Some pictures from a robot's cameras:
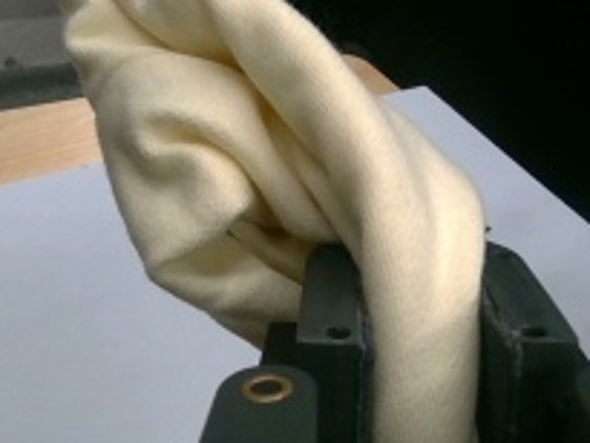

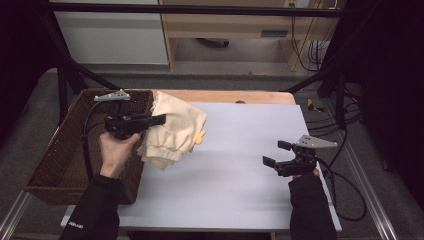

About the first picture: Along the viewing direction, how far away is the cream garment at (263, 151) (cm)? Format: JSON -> {"estimate_cm": 9.4}
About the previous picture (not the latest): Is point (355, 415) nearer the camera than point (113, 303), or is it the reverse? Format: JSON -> {"estimate": "point (355, 415)"}
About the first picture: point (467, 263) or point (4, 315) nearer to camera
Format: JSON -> {"estimate": "point (467, 263)"}
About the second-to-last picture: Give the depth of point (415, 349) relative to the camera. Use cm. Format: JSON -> {"estimate_cm": 8.1}
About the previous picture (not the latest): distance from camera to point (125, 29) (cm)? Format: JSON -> {"estimate_cm": 9.8}
